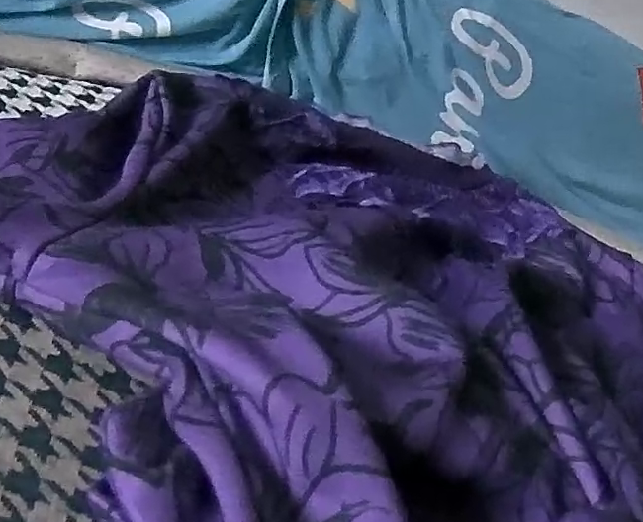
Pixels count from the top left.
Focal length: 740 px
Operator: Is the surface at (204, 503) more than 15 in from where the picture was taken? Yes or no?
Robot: no
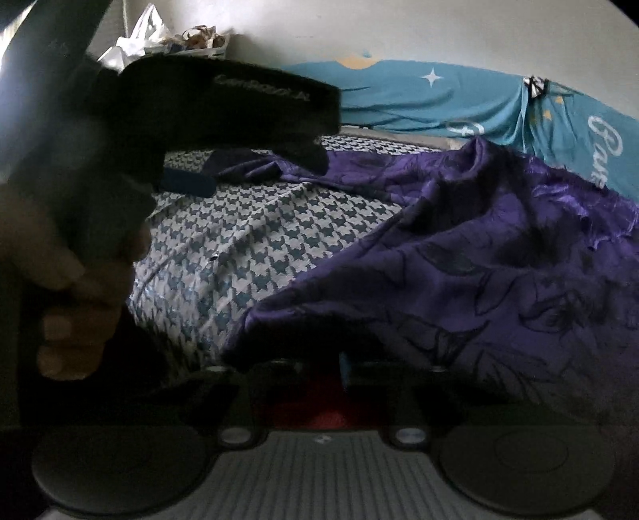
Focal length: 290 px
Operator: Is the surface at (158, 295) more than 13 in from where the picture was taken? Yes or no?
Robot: no
